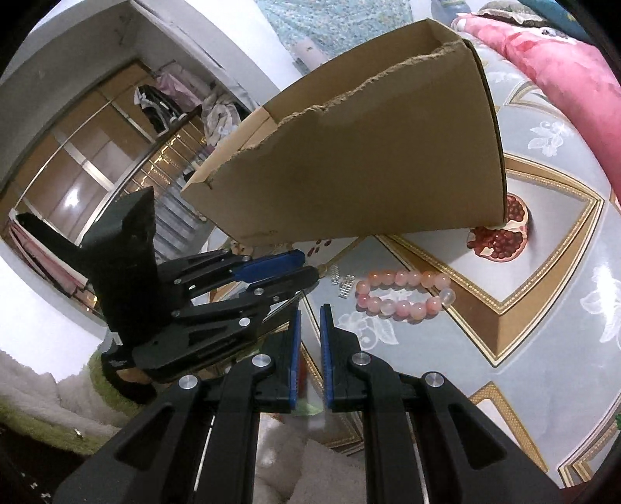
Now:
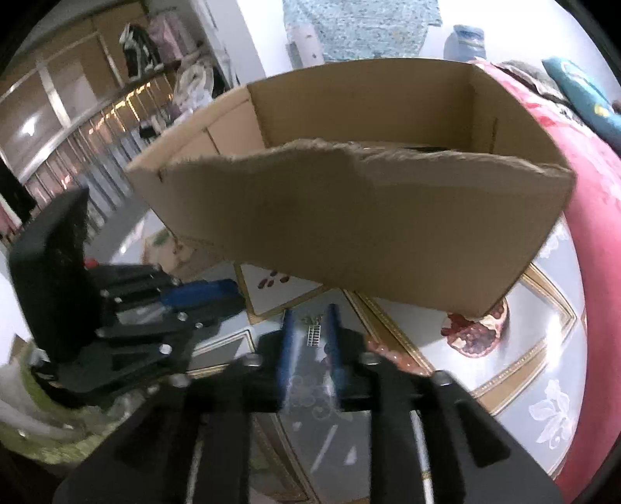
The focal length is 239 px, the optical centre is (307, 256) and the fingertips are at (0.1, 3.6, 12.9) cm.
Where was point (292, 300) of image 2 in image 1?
[335, 256]
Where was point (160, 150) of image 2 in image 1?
[204, 171]
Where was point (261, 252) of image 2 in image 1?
[303, 226]
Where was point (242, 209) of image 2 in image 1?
[273, 185]
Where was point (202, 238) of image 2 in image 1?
[256, 231]
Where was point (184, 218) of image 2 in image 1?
[238, 215]
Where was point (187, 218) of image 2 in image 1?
[240, 215]
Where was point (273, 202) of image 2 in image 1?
[290, 170]
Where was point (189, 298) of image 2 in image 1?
[261, 271]
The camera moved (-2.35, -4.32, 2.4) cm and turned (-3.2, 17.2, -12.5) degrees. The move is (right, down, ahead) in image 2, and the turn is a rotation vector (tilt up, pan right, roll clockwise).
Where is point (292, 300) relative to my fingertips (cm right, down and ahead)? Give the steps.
Same point in image 1: (335, 256)
Lens distortion: small
With the camera's turn undone = (335, 256) rotated by (3.2, -17.2, 12.5) degrees = (264, 241)
Shift in y = 241 - 300 = -59 px
Pixels from centre = 241 - 256 = -15 px
Depth = (focal length × move down - pixels from centre × move ahead) / shift = (239 × (-4.32) - (-15) × 2.4) / (-59) = (-1032.48 - (-36)) / (-59) = -996.48 / (-59) = 16.9 cm
Right of the camera = (x - centre x) × depth / focal length = (292 - 307) × 16.9 / 239 = -1.1 cm
Down from the camera = (y - centre y) × depth / focal length = (300 - 256) × 16.9 / 239 = 3.1 cm
Offset = (right, down, depth) - fingertips = (-1.1, 3.1, 16.9) - (0.1, 3.6, 12.9) = (-1.2, -0.5, 4.0) cm
Would the fingertips close on that exact spot? no
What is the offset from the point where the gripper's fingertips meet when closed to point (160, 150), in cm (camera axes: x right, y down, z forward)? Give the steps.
Same point in image 1: (204, 171)
Lens distortion: too large to triangulate
Estimated depth ≈ 18.3 cm
Right of the camera ≈ -14.4 cm
Down from the camera ≈ -10.3 cm
Offset = (right, down, depth) - fingertips = (-14.4, -10.3, 18.3) - (0.1, 3.6, 12.9) = (-14.5, -13.9, 5.4) cm
Would the fingertips close on that exact spot? no
